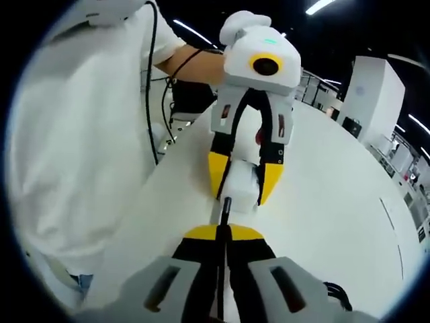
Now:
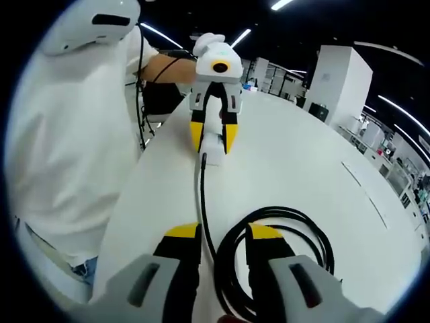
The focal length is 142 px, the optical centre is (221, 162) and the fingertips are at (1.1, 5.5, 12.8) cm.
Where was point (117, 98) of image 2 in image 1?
[123, 98]
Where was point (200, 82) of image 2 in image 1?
[230, 87]
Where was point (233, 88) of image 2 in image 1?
[282, 102]
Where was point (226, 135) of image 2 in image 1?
[263, 178]
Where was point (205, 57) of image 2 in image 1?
[241, 47]
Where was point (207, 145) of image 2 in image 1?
[233, 186]
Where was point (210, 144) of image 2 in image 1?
[238, 184]
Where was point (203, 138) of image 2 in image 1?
[228, 174]
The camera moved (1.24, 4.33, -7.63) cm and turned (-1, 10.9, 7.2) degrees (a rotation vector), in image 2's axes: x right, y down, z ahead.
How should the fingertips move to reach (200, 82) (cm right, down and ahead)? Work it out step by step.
In image 1: (230, 87)
Lens distortion: too large to triangulate
Depth ≈ 20.9 cm
Right of the camera ≈ -3.6 cm
Down from the camera ≈ -13.5 cm
Offset = (right, down, depth) - fingertips = (-3.6, -13.5, 20.9) - (1.1, 5.5, 12.8) = (-4.7, -19.0, 8.1) cm
If I closed now, would that point be between the fingertips? no
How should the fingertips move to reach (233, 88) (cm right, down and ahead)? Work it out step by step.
In image 1: (282, 102)
Lens distortion: too large to triangulate
Depth ≈ 22.1 cm
Right of the camera ≈ 2.0 cm
Down from the camera ≈ -12.8 cm
Offset = (right, down, depth) - fingertips = (2.0, -12.8, 22.1) - (1.1, 5.5, 12.8) = (0.9, -18.3, 9.3) cm
If I closed now, would that point be between the fingertips? no
